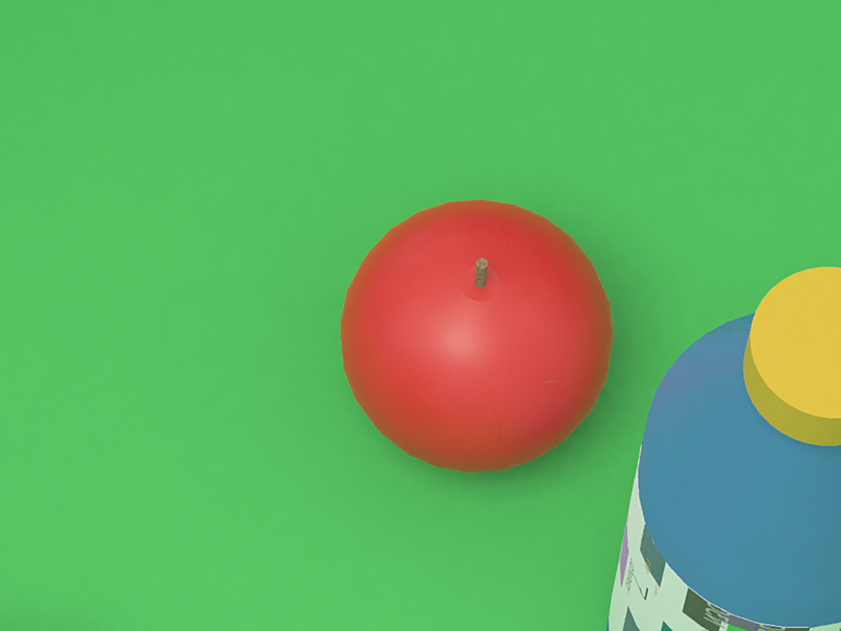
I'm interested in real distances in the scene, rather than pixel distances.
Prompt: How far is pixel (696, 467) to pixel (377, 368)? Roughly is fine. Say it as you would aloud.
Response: one hundred twenty-four millimetres

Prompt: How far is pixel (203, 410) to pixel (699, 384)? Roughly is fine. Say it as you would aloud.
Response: one hundred seventy-eight millimetres

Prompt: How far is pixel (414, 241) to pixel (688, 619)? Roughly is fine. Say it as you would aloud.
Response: one hundred nineteen millimetres

